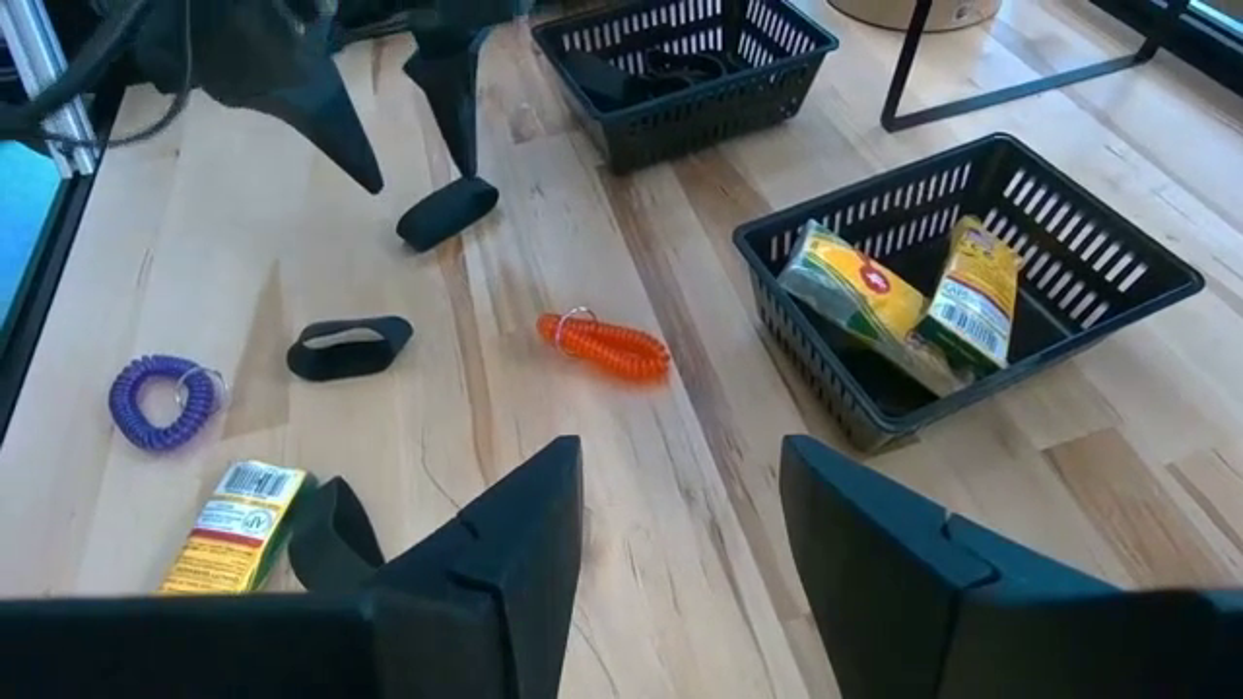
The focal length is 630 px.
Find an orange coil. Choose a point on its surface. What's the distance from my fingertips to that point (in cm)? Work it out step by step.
Where the fingertips would meet: pixel (695, 456), depth: about 10.9 cm
Orange coil: pixel (624, 350), depth: about 30.0 cm
Ahead = object depth - fingertip depth = 30.0 - 10.9 = 19.1 cm
Right of the fingertips: about -1.5 cm
Down from the fingertips: about -1.8 cm
Total distance = sqrt(ahead^2 + right^2 + down^2) = sqrt(19.1^2 + (-1.5)^2 + (-1.8)^2) = 19.2 cm
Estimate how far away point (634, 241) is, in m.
0.353
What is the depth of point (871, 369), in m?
0.288
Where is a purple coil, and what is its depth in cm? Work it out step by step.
Location: (166, 367)
Edges: (109, 403), (216, 403)
Size in pixels = 216 - 109 = 107 px
Physical size: about 5.0 cm
Distance from the camera = focal length * physical size / size in pixels = 630 * 5.0 / 107 = 29.4 cm
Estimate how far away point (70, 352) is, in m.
0.326
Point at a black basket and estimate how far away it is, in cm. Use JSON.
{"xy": [1102, 278], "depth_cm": 27.9}
